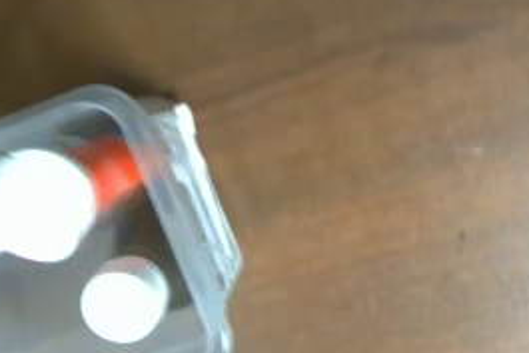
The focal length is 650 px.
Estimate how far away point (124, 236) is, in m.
0.290
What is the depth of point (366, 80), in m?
0.346
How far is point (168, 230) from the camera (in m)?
0.275
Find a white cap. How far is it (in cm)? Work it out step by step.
Location: (124, 292)
Opposite edges: (94, 331), (157, 268)
Size in the image = sqrt((157 - 94)^2 + (331 - 268)^2) = 89 px
True size: about 3.5 cm
Depth = focal length * true size / size in the image = 650 * 3.5 / 89 = 25.6 cm
